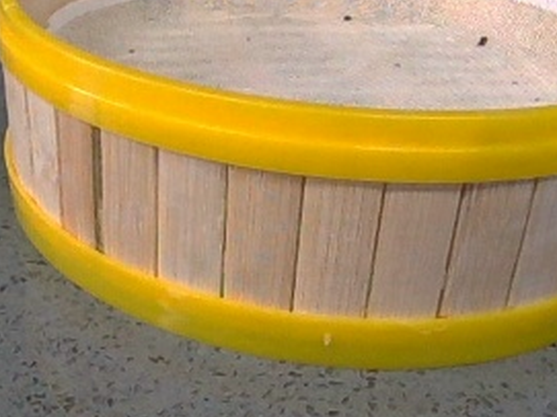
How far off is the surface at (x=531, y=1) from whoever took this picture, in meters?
0.333
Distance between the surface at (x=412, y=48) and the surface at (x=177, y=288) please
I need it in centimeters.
17.6
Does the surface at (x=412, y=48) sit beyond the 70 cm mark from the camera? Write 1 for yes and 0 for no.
0
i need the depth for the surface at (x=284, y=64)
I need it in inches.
12.3
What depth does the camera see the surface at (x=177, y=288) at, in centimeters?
20.1
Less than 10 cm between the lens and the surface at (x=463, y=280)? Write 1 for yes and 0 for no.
0
